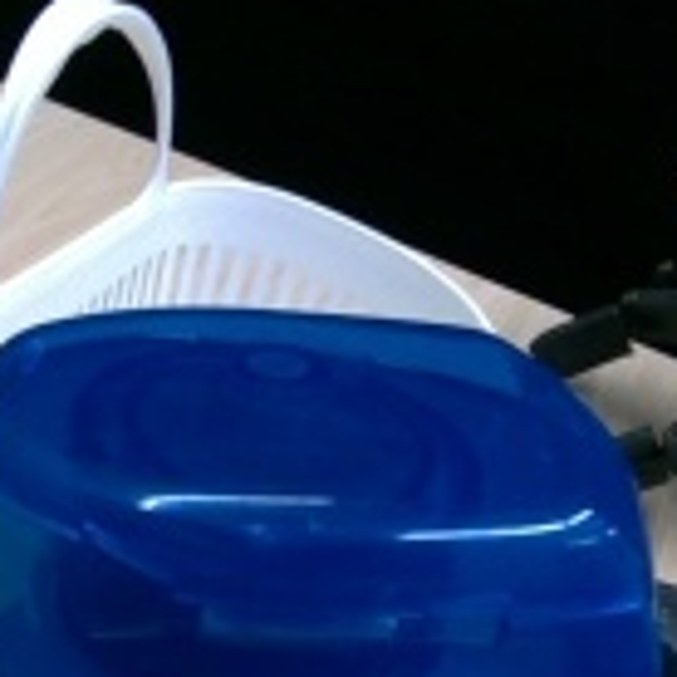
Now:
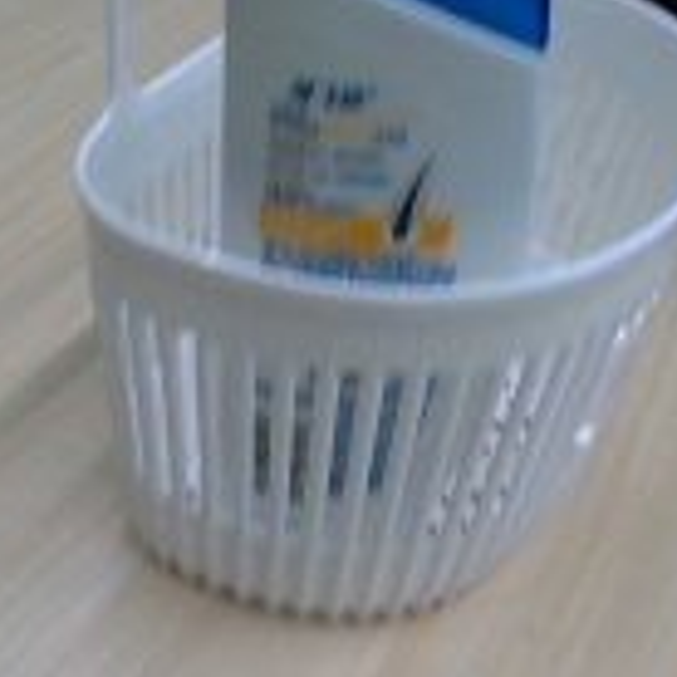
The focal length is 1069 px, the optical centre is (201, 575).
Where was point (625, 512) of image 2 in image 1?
out of view
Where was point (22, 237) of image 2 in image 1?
out of view
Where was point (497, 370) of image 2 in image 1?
hidden
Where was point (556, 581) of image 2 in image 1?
out of view
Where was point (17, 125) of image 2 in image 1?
out of view
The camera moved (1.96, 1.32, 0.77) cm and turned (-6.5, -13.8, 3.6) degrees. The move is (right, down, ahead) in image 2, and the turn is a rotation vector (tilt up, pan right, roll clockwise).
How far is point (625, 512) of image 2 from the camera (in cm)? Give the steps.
In image 1: out of view, so can't triangulate
Depth by eye ≈ 28.8 cm
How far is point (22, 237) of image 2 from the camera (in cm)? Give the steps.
In image 1: out of view, so can't triangulate
Depth by eye ≈ 37.0 cm
